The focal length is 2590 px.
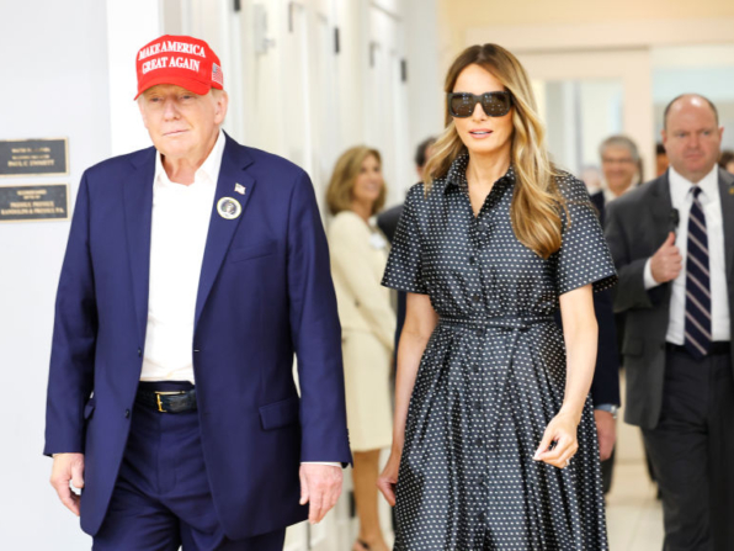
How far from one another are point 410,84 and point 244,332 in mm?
10637

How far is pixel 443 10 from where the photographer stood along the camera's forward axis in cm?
1749

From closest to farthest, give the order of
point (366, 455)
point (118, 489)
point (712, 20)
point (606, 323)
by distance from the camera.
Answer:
point (118, 489) → point (606, 323) → point (366, 455) → point (712, 20)

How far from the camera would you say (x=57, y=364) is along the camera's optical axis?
5615 mm

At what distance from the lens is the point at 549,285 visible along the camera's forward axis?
18.4ft

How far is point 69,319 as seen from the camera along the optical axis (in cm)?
561

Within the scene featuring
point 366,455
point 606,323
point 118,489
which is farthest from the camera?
point 366,455

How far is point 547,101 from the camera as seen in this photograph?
66.0ft

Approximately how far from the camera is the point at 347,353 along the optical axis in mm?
11156

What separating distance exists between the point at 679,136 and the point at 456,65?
2887 millimetres

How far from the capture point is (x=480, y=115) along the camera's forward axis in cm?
562

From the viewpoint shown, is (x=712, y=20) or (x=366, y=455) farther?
(x=712, y=20)

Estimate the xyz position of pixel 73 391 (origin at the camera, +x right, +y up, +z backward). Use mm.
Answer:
(-635, -250, -5604)

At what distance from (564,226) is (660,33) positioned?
14634 mm

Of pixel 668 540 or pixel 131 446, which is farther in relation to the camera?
pixel 668 540

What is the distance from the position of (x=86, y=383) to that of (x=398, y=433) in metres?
0.73

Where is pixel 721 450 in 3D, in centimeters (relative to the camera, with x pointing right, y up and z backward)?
(113, -56, -828)

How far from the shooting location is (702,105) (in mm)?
8542

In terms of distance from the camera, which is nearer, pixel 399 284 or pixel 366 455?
pixel 399 284

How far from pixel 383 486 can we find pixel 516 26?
46.3 feet

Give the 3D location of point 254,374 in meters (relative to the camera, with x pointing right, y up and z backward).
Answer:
(-0.24, -0.21, -5.51)

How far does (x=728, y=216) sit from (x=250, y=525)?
129 inches

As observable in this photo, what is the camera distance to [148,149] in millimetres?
5859
